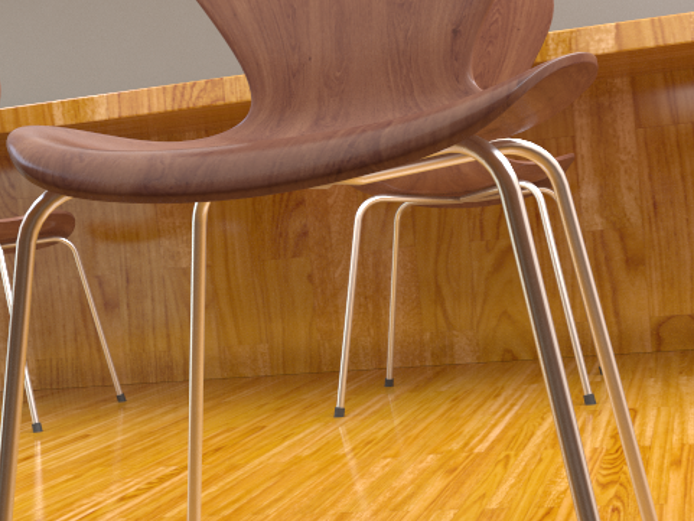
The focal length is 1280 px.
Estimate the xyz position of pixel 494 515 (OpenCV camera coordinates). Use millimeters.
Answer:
(151, 262, 1309)

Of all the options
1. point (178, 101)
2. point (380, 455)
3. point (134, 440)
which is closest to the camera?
point (380, 455)

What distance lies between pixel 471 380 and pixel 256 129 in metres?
1.47

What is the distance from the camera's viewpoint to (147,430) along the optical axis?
2.15 m

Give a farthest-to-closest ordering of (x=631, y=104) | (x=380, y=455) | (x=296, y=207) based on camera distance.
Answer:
(x=296, y=207)
(x=631, y=104)
(x=380, y=455)

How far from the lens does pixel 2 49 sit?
3028 millimetres

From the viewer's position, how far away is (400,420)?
201 cm

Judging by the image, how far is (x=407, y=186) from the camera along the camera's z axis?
2.12 meters

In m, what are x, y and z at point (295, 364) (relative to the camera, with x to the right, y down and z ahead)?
(-0.12, 0.23, 2.83)

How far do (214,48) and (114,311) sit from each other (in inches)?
25.2

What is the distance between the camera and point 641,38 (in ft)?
7.13

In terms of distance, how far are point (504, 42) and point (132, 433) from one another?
88cm

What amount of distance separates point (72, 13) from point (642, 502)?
7.48ft

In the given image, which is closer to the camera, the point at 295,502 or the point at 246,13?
the point at 246,13

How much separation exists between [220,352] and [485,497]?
5.04ft

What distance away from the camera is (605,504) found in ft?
4.33

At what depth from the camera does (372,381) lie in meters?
2.56

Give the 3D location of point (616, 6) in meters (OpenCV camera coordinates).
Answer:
(0.55, -0.51, 2.66)

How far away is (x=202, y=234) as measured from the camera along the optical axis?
3.52ft

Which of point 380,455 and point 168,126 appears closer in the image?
point 380,455

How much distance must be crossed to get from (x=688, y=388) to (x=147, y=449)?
87cm

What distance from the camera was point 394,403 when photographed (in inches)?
87.2

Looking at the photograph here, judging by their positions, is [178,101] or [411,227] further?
[411,227]
